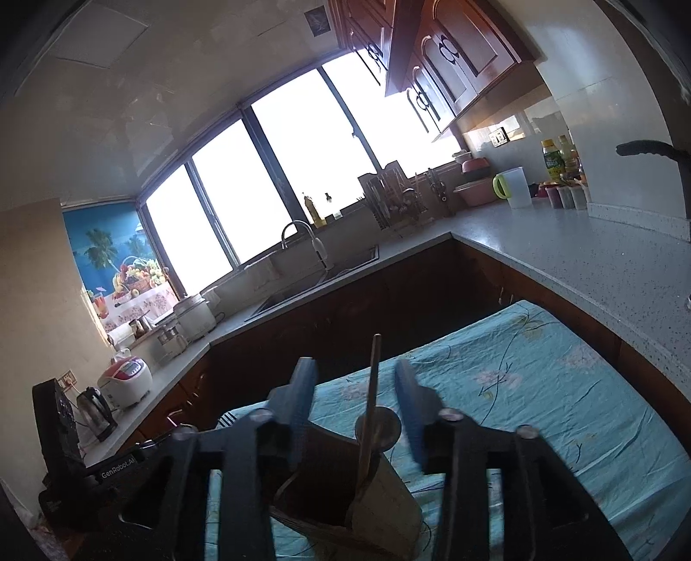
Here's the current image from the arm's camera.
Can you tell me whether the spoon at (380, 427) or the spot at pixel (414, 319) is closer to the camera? spoon at (380, 427)
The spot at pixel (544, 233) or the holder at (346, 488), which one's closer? holder at (346, 488)
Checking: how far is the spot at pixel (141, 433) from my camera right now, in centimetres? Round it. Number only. 72
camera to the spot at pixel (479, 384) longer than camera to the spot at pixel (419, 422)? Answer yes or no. Yes.
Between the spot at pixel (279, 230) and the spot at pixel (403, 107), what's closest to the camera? spot at pixel (403, 107)
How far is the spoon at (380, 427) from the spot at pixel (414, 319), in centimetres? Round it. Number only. 107
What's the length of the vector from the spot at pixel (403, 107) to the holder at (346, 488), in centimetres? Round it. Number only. 198
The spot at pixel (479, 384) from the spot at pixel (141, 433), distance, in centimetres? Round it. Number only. 120
